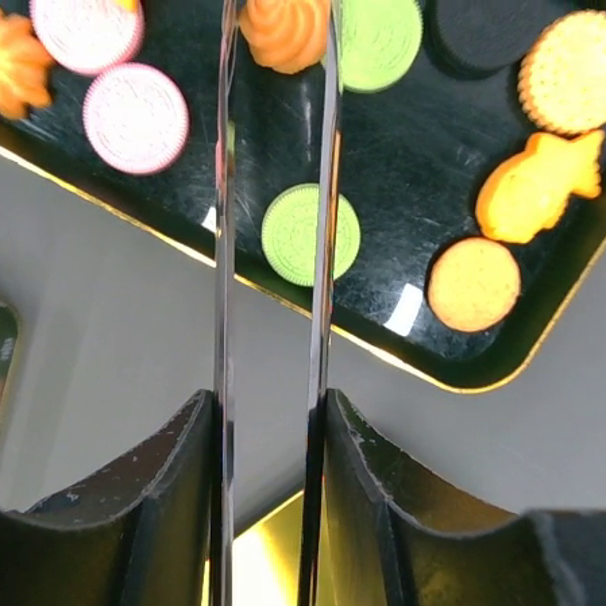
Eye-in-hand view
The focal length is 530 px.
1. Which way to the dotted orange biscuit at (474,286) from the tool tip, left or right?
right
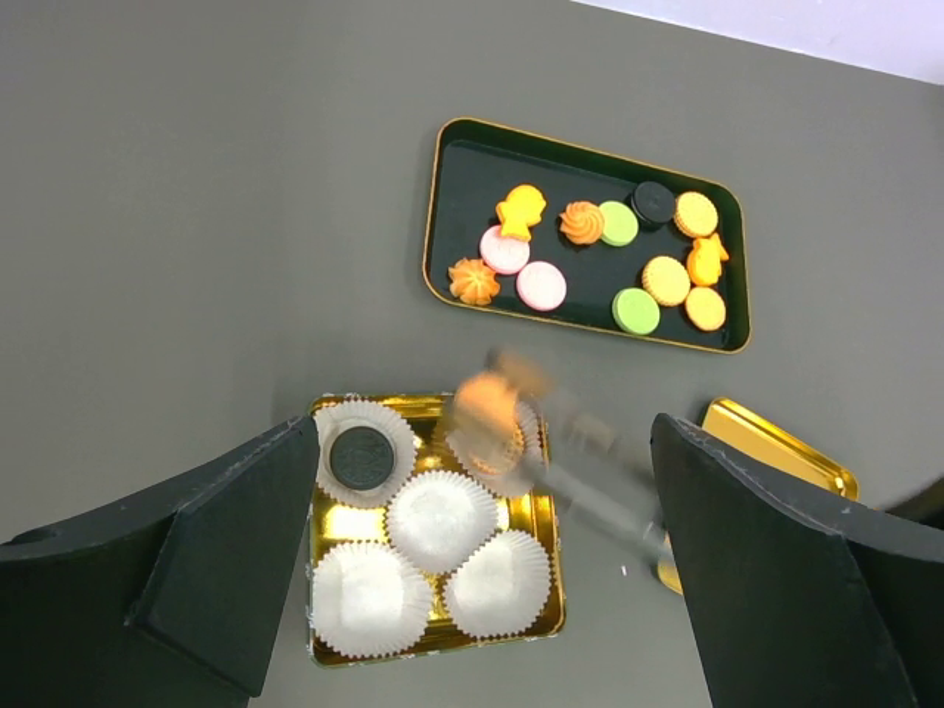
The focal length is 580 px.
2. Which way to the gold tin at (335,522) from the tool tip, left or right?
left
